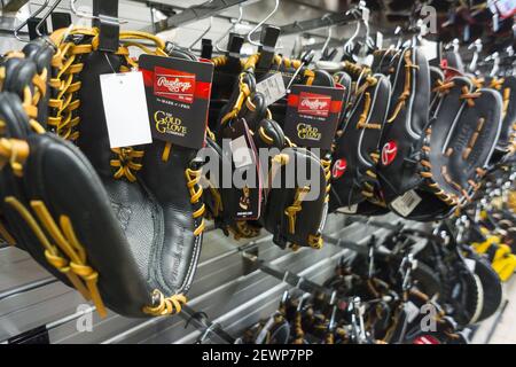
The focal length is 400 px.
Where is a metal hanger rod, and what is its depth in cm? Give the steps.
Pixel: (317, 23)
Opposite edges: (281, 30), (356, 16)
Size in the image = √((356 − 281)² + (30 − 16)²) = 76 px
Real size ≈ 14.9 cm
Distance = focal length × real size ÷ size in the image = 400 × 14.9 ÷ 76 = 78.4 cm
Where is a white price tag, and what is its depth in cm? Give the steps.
Pixel: (125, 109)
Opposite edges: (119, 73), (132, 145)
Size in the image = √((132 − 119)² + (145 − 73)²) = 73 px
Real size ≈ 8.7 cm
Distance = focal length × real size ÷ size in the image = 400 × 8.7 ÷ 73 = 47.7 cm
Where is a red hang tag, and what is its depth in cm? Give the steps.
Pixel: (177, 98)
Opposite edges: (167, 57), (188, 147)
Size in the image = √((188 − 167)² + (147 − 57)²) = 92 px
Real size ≈ 11.3 cm
Distance = focal length × real size ÷ size in the image = 400 × 11.3 ÷ 92 = 49.1 cm
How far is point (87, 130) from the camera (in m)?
0.53
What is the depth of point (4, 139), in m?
0.32
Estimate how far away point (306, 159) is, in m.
0.52
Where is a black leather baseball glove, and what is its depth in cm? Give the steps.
Pixel: (360, 147)
Opposite edges: (345, 207), (378, 75)
Size in the image = √((378 − 345)² + (207 − 75)²) = 136 px
Real size ≈ 24.9 cm
Distance = focal length × real size ÷ size in the image = 400 × 24.9 ÷ 136 = 73.2 cm
